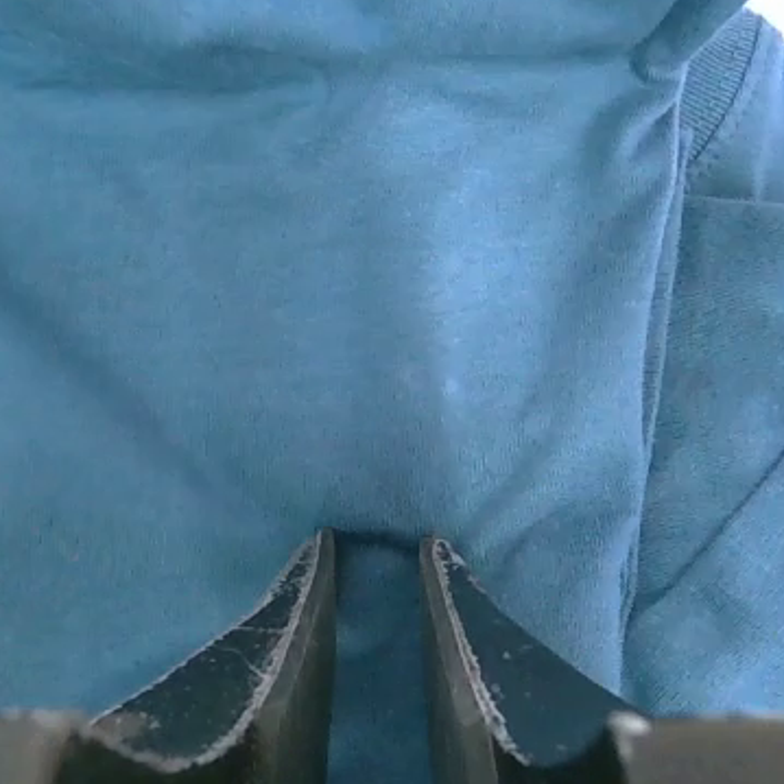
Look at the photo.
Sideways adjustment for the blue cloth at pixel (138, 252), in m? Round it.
Left 0.04m
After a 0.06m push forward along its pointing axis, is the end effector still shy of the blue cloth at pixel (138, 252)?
No
